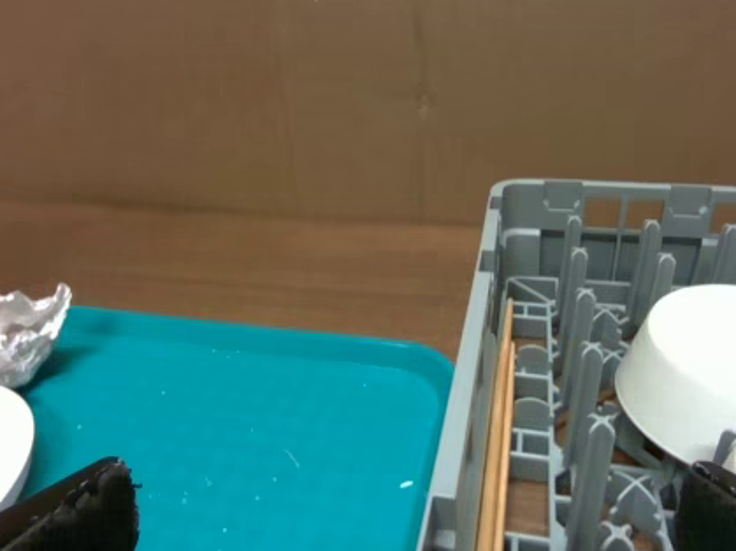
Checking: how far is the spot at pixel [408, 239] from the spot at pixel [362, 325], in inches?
About 6.5 inches apart.

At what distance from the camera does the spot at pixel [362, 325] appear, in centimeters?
Roughly 45.9 centimeters from the viewpoint.

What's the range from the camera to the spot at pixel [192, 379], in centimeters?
Around 40.8 centimeters.

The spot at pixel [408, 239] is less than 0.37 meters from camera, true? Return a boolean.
False

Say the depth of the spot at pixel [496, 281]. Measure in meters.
Maybe 0.358 meters.

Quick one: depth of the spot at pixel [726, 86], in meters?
Roughly 0.492 meters.

